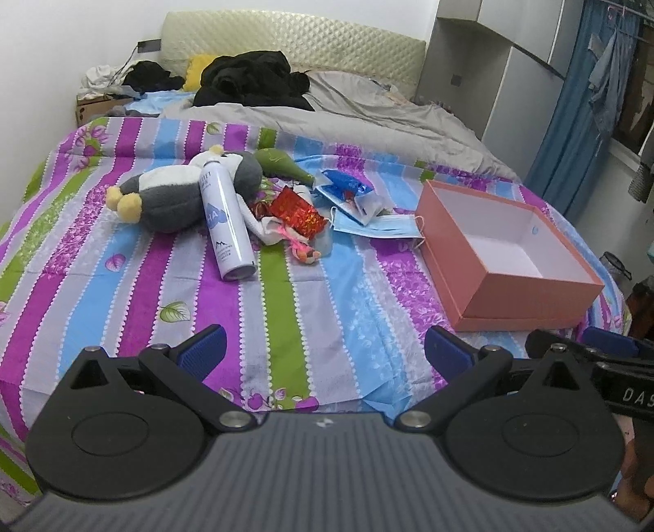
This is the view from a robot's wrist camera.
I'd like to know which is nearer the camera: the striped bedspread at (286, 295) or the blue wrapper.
the striped bedspread

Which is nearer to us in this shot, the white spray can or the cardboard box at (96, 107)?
the white spray can

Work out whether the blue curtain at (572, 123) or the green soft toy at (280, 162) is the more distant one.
the blue curtain

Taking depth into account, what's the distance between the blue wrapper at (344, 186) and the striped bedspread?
roughly 283 mm

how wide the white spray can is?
roughly 60 mm

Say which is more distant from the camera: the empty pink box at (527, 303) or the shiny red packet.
the shiny red packet

